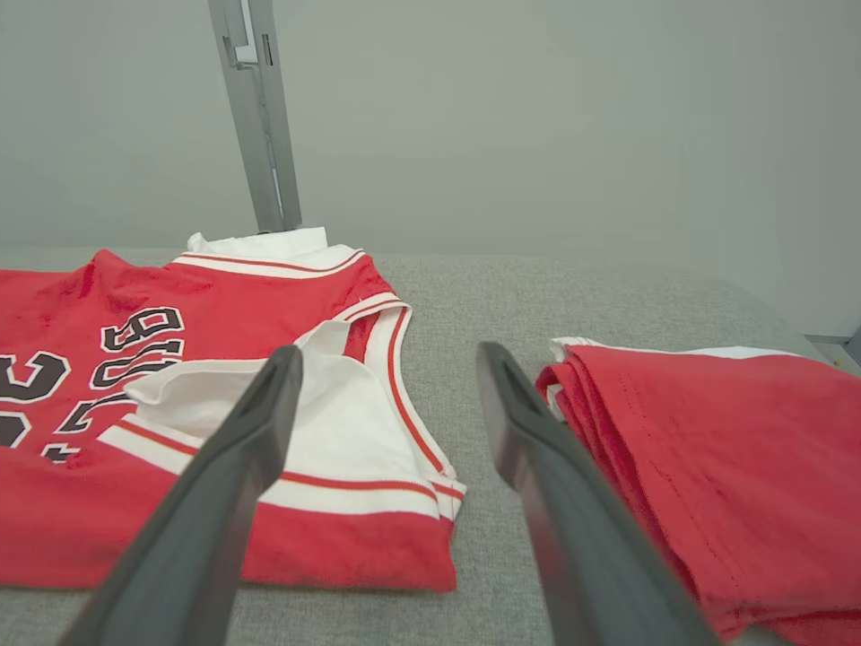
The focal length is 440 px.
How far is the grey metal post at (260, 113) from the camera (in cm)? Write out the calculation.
True span ≈ 6.9 cm
Edges: (233, 117), (285, 110)
Span in pixels = √((285 - 233)² + (117 - 110)²) = 52 px
Distance from the camera = focal length × true span / span in pixels = 440 × 6.9 / 52 = 58.4 cm
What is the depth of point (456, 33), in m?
0.480
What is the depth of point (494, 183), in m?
0.581
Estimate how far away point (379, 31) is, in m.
0.488
